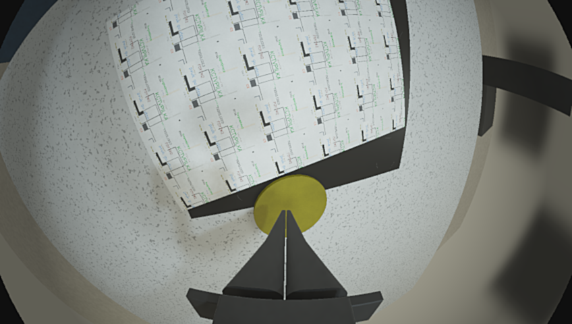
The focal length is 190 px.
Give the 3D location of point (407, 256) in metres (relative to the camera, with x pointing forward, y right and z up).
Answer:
(0.453, 0.373, -0.291)

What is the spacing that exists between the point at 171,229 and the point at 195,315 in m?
0.27

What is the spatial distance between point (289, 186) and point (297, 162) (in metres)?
0.03

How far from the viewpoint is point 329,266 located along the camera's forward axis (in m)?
0.31

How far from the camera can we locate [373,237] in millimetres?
315

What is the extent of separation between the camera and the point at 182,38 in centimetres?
11.8

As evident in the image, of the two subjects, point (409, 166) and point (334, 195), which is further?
point (409, 166)

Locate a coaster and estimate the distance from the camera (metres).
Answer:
(292, 198), 0.210 metres

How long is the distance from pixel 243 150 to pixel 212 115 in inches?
1.72

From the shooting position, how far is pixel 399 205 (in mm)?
301

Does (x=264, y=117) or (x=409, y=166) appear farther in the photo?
(x=409, y=166)

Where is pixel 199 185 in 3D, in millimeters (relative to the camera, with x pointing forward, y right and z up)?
(176, -86, -24)

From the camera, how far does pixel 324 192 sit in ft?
0.72

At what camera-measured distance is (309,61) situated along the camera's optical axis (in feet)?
0.52

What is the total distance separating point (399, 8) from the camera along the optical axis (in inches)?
6.04

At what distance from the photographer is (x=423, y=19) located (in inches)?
6.60

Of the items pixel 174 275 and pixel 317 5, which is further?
pixel 174 275

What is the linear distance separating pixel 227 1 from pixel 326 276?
0.659ft
